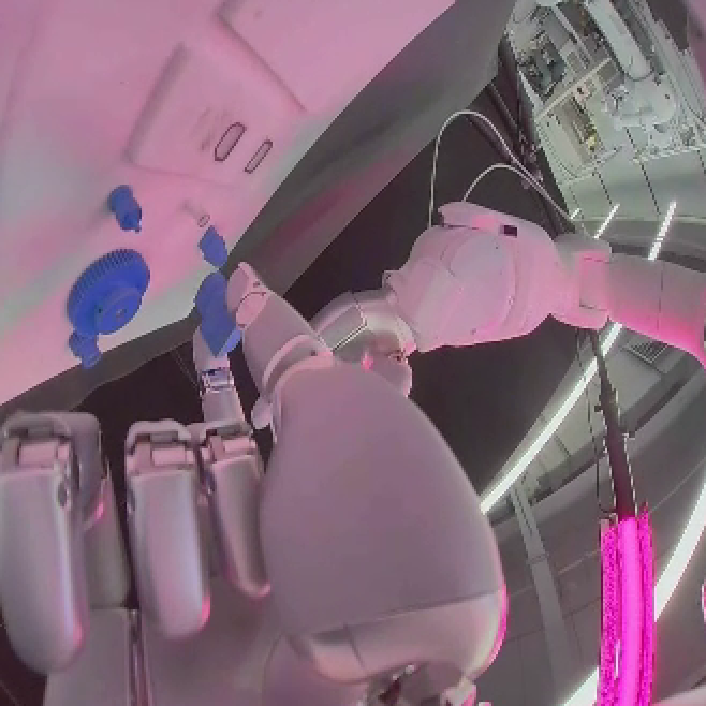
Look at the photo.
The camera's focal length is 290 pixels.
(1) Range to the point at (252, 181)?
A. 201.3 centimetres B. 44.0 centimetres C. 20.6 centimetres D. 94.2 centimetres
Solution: C
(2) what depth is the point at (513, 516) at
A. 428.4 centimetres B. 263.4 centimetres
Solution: B
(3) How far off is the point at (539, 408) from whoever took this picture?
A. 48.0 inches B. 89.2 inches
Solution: A
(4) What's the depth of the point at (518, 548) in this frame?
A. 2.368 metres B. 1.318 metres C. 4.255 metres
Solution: A
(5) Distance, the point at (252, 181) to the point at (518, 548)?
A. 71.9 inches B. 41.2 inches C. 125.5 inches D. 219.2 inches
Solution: C
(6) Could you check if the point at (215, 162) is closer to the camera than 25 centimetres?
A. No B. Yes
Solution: B
